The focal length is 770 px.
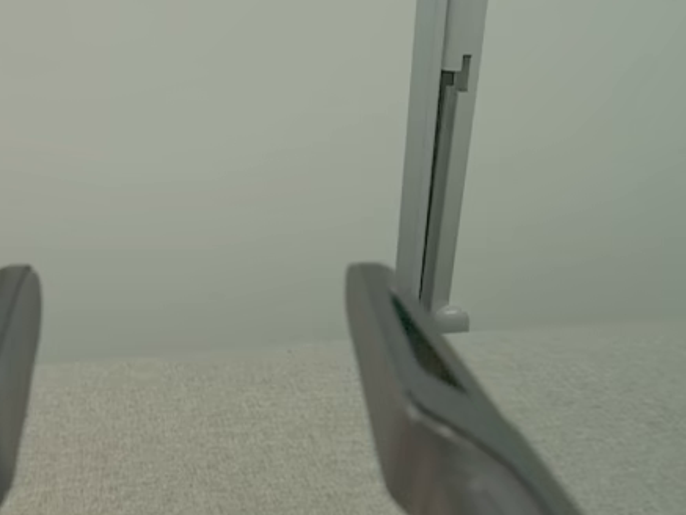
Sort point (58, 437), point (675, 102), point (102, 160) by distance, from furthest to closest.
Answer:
point (675, 102)
point (102, 160)
point (58, 437)

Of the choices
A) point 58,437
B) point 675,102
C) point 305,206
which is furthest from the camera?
point 675,102

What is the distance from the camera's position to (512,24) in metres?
0.74

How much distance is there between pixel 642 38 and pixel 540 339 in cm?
40.3

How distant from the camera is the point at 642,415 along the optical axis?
42.6cm

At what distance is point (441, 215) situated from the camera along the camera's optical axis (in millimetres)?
801

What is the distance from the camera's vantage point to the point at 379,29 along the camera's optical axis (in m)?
0.70

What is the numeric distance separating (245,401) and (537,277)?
51.3 cm

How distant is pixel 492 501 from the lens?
0.239ft

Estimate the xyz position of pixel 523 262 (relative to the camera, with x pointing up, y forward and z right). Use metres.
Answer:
(-0.006, 0.851, 0.185)

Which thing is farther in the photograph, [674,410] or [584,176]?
[584,176]

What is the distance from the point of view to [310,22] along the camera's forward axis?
68.1cm

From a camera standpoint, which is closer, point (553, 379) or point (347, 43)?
point (553, 379)

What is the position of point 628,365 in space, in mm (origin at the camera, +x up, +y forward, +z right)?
(-63, 488, 165)

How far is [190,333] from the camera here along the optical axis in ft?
2.49

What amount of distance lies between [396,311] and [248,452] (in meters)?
0.29

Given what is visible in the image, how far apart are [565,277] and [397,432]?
81.9 centimetres

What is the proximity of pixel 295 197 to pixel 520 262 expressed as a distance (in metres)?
0.26

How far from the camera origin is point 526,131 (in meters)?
0.79

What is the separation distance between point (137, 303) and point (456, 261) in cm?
33.0

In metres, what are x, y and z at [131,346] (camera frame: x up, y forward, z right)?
(-0.089, 0.744, -0.209)

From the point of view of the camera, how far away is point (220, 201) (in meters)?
0.72
